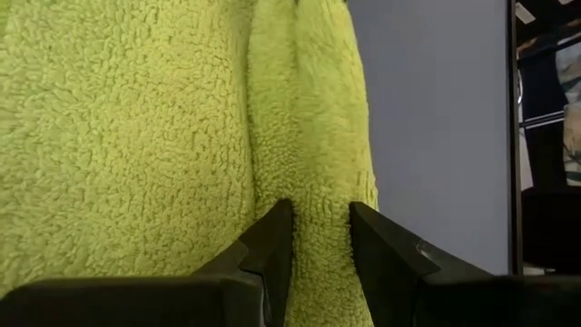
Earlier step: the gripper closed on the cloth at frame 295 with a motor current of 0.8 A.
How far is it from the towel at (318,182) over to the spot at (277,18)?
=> 6.2cm
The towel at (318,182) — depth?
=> 10.0cm
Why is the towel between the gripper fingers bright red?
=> It's yellow-green, not red.
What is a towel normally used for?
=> A towel is normally used for drying or wiping things.
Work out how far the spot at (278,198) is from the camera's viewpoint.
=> 10.3cm
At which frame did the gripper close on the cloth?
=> The gripper closed on the cloth at frame 295.
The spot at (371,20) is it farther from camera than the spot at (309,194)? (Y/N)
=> Y
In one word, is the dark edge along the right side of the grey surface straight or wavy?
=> Straight
